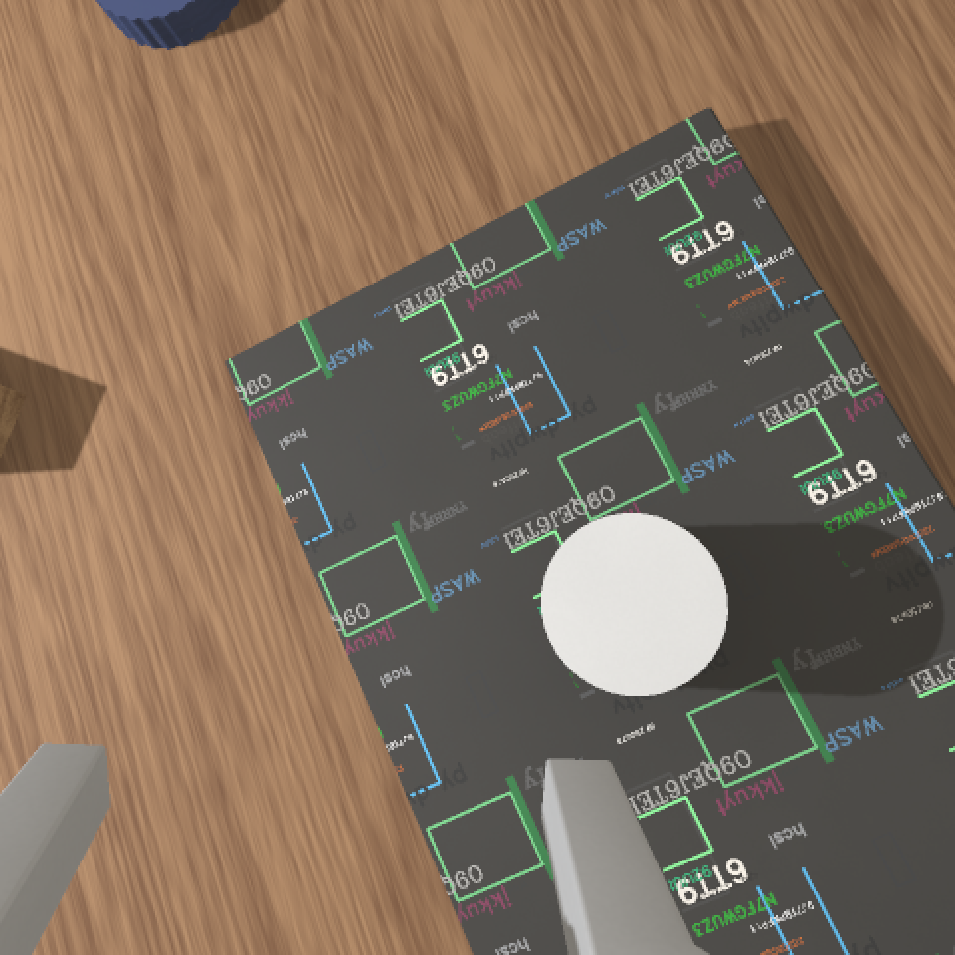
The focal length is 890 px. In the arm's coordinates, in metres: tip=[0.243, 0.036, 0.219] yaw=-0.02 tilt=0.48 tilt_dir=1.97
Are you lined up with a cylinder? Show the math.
Cylinder: pixel (633, 605)
Spot straight below the gripper: (470, 696)
Gap right in the picture ≈ 0.042 m
Gap up in the picture ≈ 0.025 m
Picture right, in the arm's axes = (cos(yaw), sin(yaw)) = (cos(-0.02), sin(-0.02)) = (1.000, -0.020)
Picture up, in the arm's axes = (-sin(yaw), cos(yaw)) = (0.020, 1.000)
Move = gap right × picture right + gap up × picture up = 0.042 × (1.000, -0.020) + 0.025 × (0.020, 1.000) = (0.043, 0.024) m
New position = tip + move = (0.243, 0.036) + (0.043, 0.024) = (0.286, 0.060) m
Distance to move = √(0.043² + 0.024²) = 0.049 m
Lined up (within 0.02 m)? 0.049 ≥ 0.02, so no
